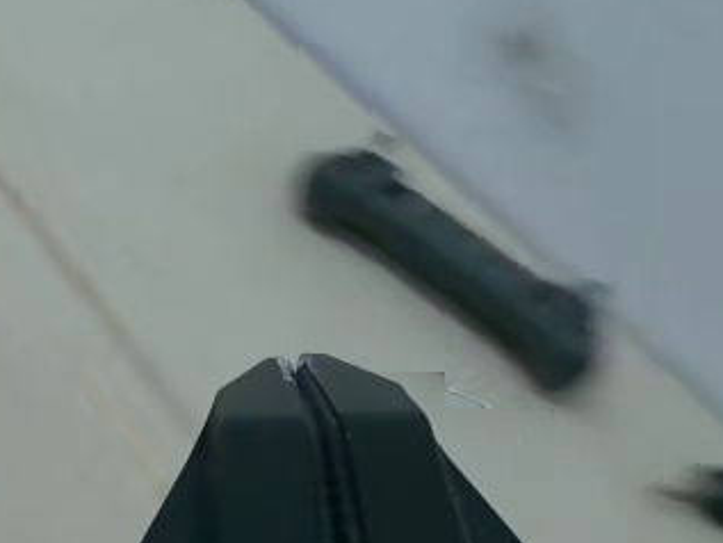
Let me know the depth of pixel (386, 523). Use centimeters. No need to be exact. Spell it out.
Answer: Seven centimetres.
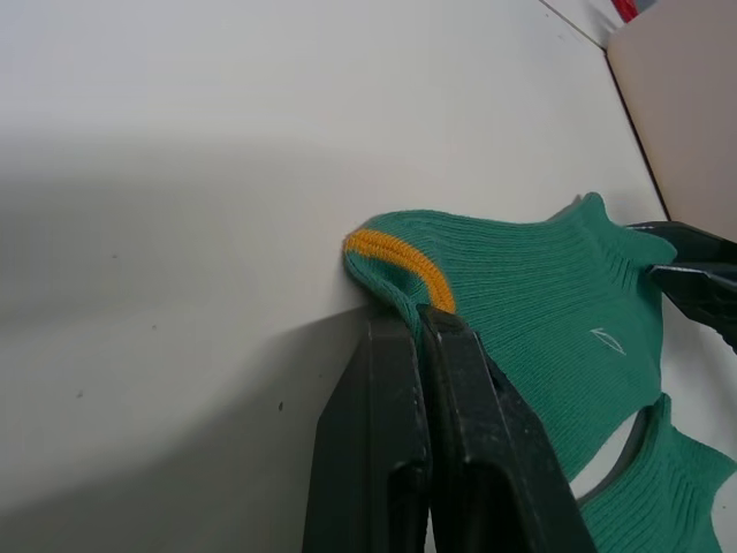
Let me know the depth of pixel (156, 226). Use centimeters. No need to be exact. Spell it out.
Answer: Eight centimetres.
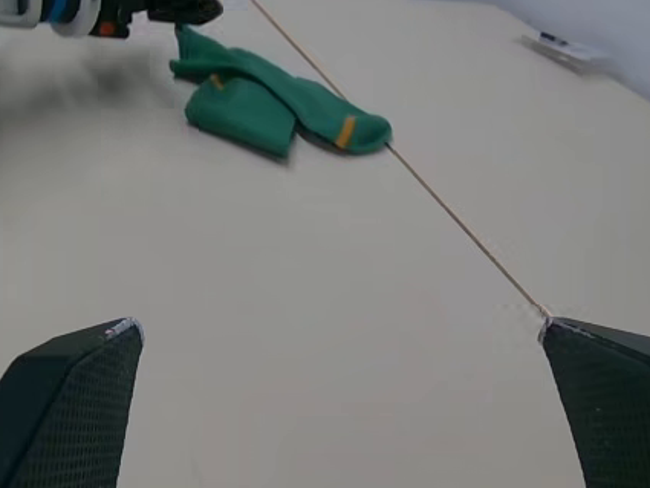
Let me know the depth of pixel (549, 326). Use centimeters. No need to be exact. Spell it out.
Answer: Ten centimetres.
